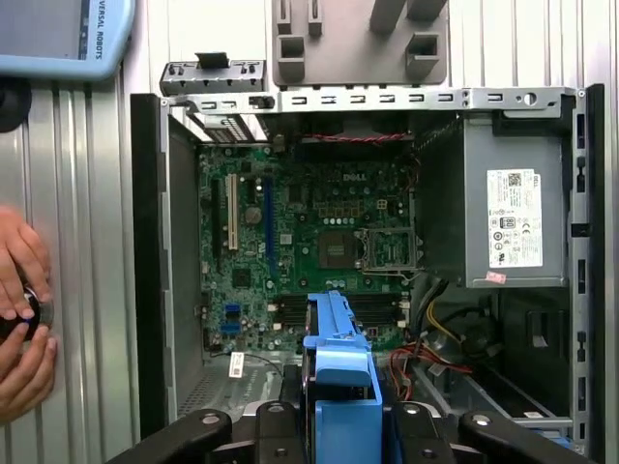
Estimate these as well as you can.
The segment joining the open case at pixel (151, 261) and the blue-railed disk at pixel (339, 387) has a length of 0.212 m.
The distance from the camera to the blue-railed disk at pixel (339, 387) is 0.126 m.
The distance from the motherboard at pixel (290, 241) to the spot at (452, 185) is 0.191 m.
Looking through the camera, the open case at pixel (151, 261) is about 0.291 m away.
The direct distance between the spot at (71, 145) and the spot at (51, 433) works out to 0.358 m.
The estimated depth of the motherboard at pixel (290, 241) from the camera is 0.443 m.
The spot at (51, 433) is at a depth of 0.471 m.
